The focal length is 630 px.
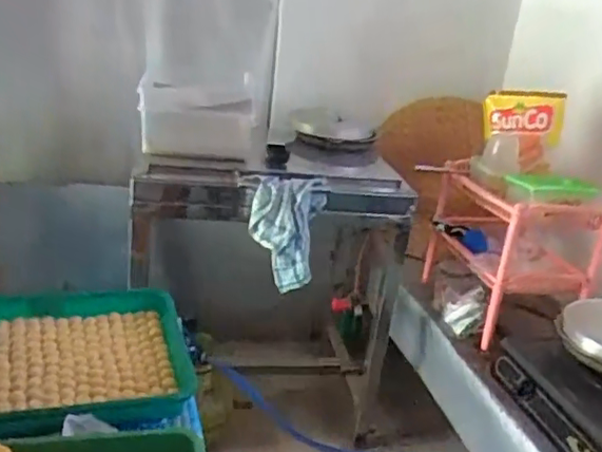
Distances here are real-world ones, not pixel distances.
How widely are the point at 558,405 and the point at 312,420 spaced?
76.1cm

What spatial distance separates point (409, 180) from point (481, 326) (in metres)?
0.404

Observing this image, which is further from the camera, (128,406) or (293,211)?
(293,211)

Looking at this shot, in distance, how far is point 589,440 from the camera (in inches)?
45.67

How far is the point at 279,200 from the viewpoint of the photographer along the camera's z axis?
1.386 metres

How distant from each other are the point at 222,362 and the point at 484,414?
73.9cm

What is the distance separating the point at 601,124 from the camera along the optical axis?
165.7 cm

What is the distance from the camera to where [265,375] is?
6.153 feet

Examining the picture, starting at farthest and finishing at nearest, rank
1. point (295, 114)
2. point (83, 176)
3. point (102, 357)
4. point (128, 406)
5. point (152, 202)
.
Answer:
point (83, 176) > point (295, 114) > point (152, 202) > point (102, 357) > point (128, 406)

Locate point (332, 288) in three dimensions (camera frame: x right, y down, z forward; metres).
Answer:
(0.111, 0.220, 2.221)

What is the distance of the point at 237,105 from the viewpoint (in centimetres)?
146.3

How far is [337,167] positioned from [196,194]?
1.269ft

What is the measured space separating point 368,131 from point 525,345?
771mm

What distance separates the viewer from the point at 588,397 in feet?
4.078

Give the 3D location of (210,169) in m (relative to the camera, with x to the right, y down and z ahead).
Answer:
(-0.215, -0.133, 1.490)

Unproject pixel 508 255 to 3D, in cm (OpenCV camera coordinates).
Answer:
(47.3, 6.6, 144.8)

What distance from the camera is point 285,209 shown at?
1.406 meters

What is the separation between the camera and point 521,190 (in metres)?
1.615

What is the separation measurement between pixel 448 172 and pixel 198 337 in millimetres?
806

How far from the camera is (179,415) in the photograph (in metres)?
0.756

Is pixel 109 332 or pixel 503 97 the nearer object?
pixel 109 332

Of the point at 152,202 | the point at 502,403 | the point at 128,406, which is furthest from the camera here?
the point at 152,202

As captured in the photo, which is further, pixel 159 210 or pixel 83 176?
pixel 83 176
